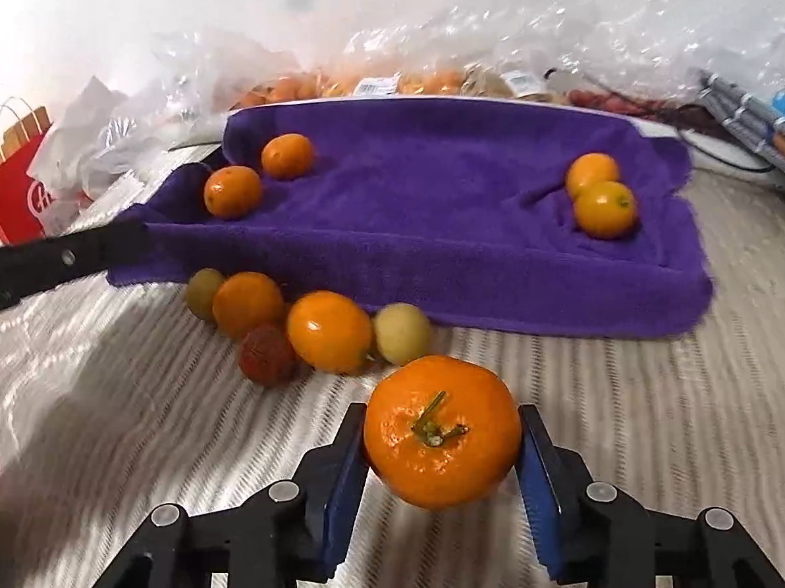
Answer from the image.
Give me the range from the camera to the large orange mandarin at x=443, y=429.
9.3 centimetres
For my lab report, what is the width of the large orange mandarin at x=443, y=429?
4.0 centimetres
